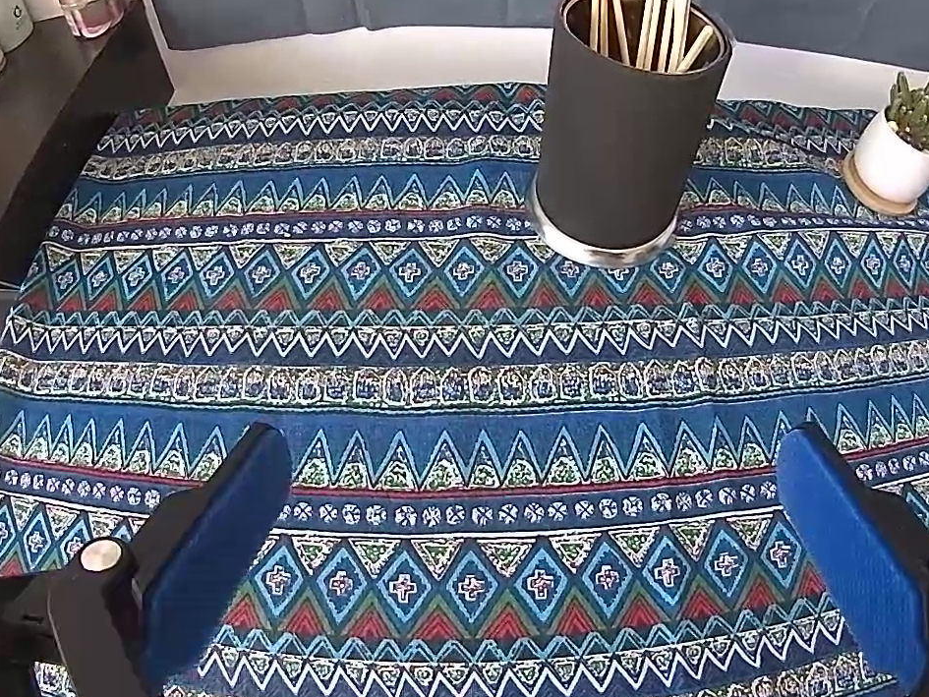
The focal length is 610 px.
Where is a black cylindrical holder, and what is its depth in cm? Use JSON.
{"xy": [622, 131], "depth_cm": 34.2}
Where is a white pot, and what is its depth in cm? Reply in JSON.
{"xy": [890, 166], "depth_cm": 45.9}
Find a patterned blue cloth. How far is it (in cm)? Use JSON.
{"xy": [535, 627], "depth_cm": 28.5}
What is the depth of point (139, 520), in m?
0.294
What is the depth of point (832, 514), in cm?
8.6
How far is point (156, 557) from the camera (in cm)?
6.7
